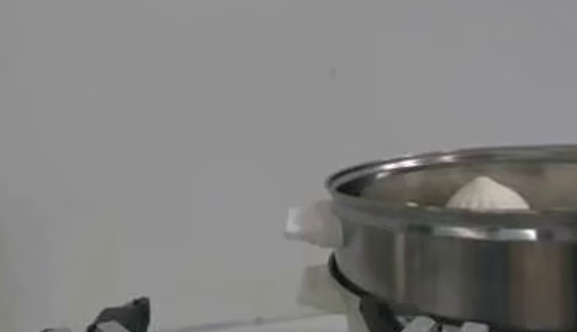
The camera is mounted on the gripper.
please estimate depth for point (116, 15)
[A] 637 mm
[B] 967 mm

[A] 637 mm

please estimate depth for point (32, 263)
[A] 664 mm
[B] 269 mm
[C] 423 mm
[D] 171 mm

[A] 664 mm

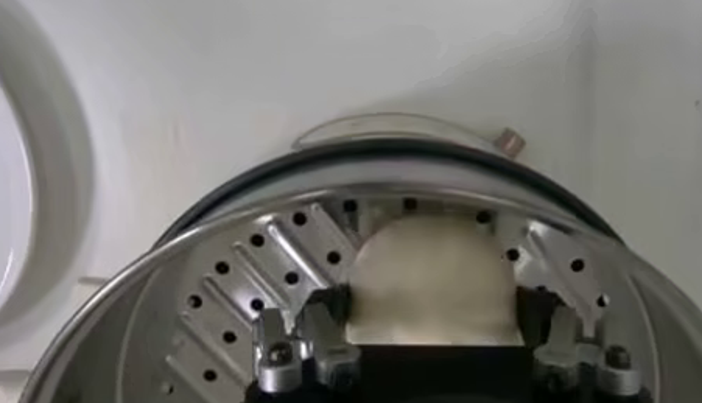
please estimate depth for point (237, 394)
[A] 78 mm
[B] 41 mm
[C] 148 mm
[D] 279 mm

[D] 279 mm

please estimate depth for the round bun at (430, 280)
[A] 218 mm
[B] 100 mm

[A] 218 mm

